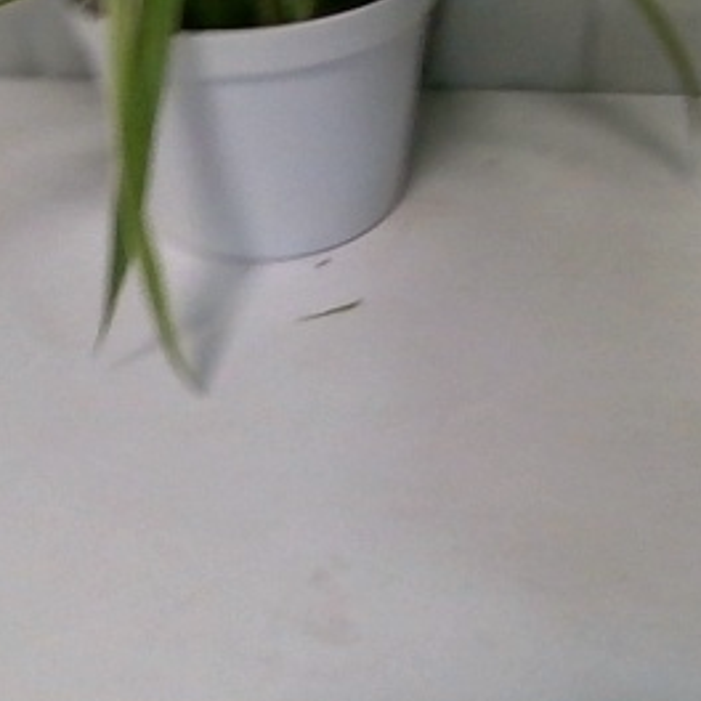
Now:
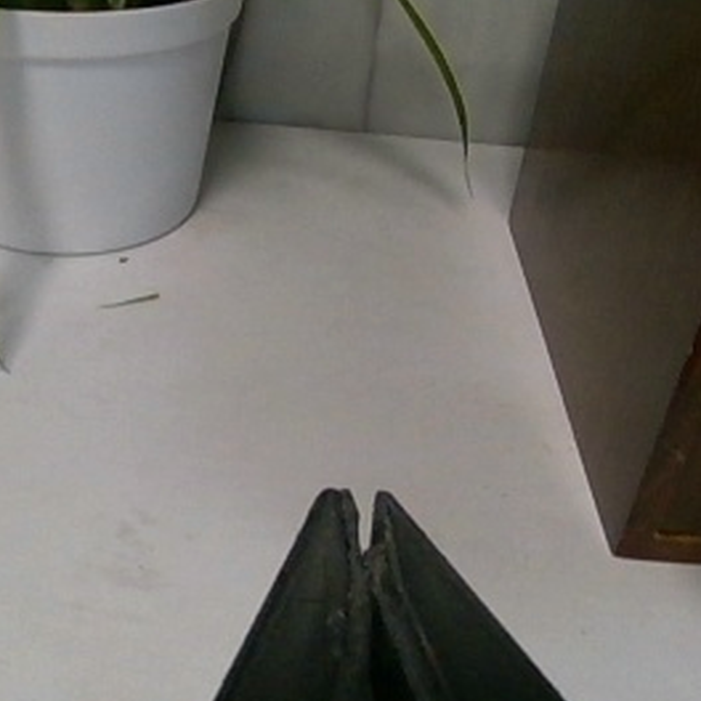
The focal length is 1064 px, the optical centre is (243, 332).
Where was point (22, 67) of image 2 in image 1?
[206, 87]
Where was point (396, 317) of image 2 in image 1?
[615, 320]
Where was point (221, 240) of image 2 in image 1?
[425, 234]
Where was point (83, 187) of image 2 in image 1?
[278, 195]
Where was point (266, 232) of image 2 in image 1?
[474, 222]
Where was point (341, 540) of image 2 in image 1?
on the gripper
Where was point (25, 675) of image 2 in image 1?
out of view
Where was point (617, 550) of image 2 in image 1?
out of view
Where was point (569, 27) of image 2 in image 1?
out of view
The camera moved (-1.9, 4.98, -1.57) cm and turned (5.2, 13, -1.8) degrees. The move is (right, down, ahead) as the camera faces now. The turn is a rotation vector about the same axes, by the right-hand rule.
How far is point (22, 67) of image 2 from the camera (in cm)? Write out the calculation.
In image 1: (206, 87)
Lens distortion: small
Corrected for the turn = (206, 87) rotated by (-5.2, -13, 1.8) degrees = (-33, 176)
Shift in y = 176 − 67 = 109 px
Pixels from centre = 176 − 332 = -156 px
Depth = (focal length × move down − pixels from centre × move ahead) / shift = (1064 × 4.98 − (-156) × (-1.57)) / 109 = (5298.72 − 244.92) / 109 = 5053.8 / 109 = 46.4 cm
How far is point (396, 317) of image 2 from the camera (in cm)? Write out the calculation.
In image 1: (615, 320)
Lens distortion: small
Corrected for the turn = (615, 320) rotated by (-5.2, -13, 1.8) degrees = (359, 423)
Shift in y = 423 − 317 = 106 px
Pixels from centre = 423 − 332 = 91 px
Depth = (focal length × move down − pixels from centre × move ahead) / shift = (1064 × 4.98 − 91 × (-1.57)) / 106 = (5298.72 − (-142.87)) / 106 = 5441.59 / 106 = 51.3 cm
